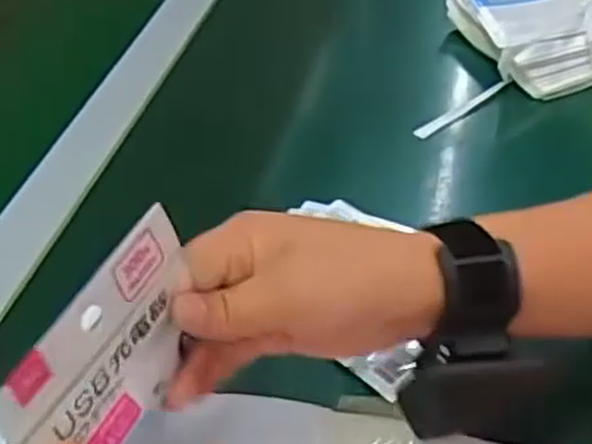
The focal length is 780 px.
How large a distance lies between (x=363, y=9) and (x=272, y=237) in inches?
37.25

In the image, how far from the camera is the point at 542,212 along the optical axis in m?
0.368

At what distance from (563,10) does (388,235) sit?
39.9cm

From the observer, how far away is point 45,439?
0.266 m

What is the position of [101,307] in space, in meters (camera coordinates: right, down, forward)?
(-0.069, 0.031, 0.275)

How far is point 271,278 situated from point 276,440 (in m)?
0.104

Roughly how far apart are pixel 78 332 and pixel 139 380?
4.6cm

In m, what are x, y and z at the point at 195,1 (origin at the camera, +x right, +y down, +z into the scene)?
(-0.134, -0.290, 1.063)

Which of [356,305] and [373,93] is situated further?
[373,93]

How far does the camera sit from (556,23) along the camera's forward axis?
2.104 ft

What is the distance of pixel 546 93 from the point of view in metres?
0.614

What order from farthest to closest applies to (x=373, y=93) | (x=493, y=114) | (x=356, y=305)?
(x=373, y=93)
(x=493, y=114)
(x=356, y=305)

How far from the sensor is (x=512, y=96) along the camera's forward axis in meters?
0.620

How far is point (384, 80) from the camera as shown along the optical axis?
133.8 cm

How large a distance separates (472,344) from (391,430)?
0.073 metres

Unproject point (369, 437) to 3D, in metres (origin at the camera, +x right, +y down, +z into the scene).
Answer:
(0.037, 0.108, 0.387)

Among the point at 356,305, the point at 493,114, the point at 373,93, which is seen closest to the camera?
the point at 356,305

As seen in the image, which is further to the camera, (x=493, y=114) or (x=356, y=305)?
(x=493, y=114)

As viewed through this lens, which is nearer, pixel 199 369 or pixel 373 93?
pixel 199 369

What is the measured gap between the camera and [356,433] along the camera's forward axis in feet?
1.275

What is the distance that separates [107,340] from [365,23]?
1034 mm

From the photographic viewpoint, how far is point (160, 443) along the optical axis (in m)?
0.359

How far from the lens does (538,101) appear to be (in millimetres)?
617
